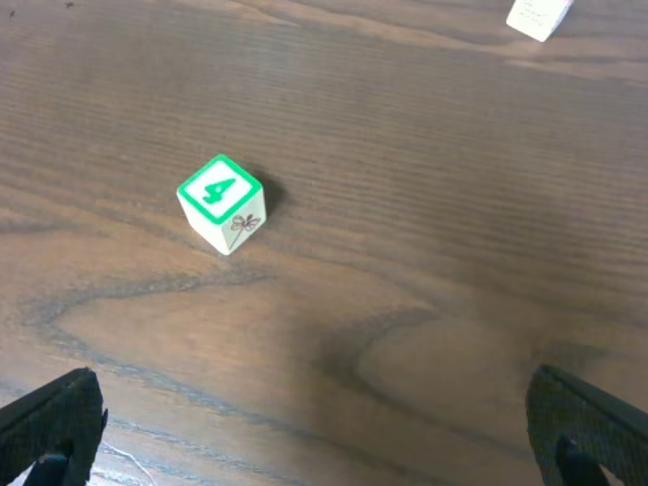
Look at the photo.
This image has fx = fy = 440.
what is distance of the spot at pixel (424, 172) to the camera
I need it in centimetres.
24.5
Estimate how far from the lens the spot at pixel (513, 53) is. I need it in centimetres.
29.1
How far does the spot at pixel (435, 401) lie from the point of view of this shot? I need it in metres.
0.192
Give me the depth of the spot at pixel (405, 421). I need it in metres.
0.187
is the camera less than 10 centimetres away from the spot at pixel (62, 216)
no
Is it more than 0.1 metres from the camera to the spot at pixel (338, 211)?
yes
